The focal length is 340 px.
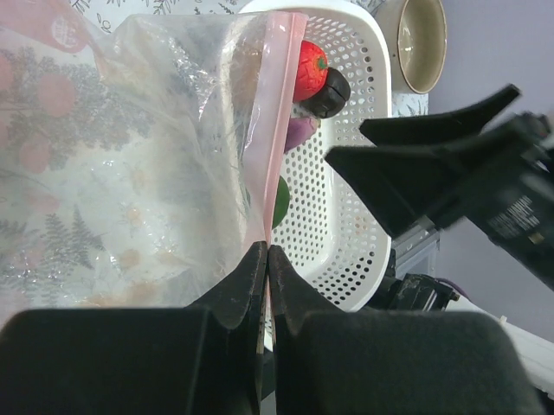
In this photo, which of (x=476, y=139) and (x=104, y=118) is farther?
(x=104, y=118)

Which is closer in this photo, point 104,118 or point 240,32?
point 240,32

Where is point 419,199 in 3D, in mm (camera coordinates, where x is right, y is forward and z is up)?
(100, 226, 8)

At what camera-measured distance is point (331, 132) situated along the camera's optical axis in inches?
18.34

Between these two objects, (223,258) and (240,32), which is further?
(223,258)

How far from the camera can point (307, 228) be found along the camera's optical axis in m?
0.475

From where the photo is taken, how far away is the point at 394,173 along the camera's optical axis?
0.230 m

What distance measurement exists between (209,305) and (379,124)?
0.274 m

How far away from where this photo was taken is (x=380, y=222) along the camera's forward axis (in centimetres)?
24.3

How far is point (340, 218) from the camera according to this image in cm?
50.4

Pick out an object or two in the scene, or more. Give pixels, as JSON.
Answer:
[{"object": "clear zip-top bag", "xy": [147, 164]}]

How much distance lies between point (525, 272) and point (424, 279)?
0.321 m

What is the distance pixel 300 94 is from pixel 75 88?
0.687 ft

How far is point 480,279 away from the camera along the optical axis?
0.742 metres

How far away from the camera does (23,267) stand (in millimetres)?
269

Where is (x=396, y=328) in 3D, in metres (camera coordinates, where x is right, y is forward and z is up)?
(0.012, 0.033, -0.011)

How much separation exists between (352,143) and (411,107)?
0.231m

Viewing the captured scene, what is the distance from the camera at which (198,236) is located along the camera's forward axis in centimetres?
36.9
